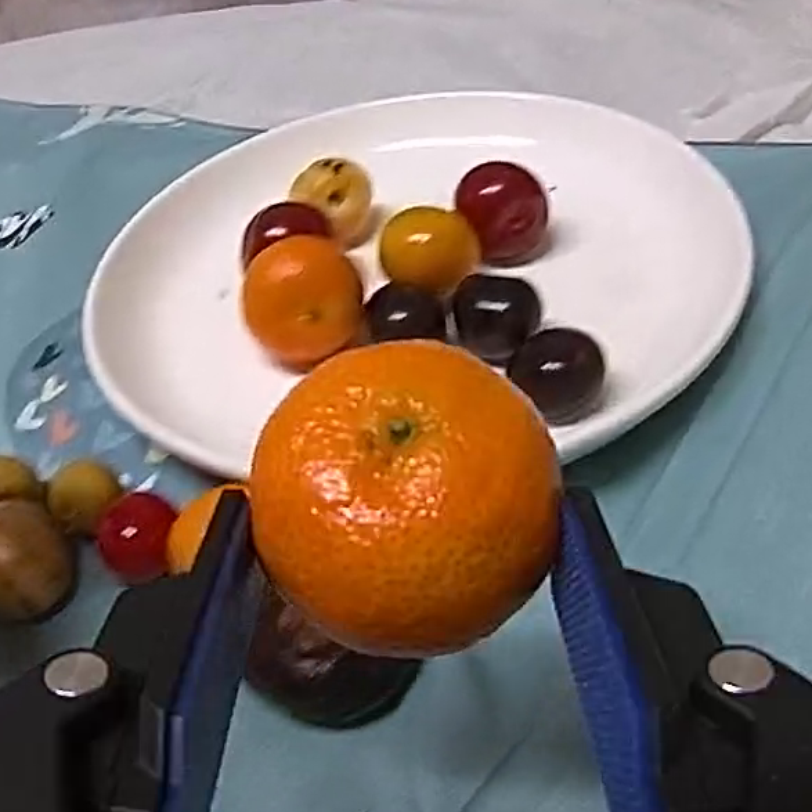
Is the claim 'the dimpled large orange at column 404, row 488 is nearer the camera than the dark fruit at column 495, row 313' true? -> yes
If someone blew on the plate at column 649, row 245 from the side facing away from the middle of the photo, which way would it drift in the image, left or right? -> left
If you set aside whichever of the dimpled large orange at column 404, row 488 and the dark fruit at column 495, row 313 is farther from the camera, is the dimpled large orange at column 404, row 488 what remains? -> yes
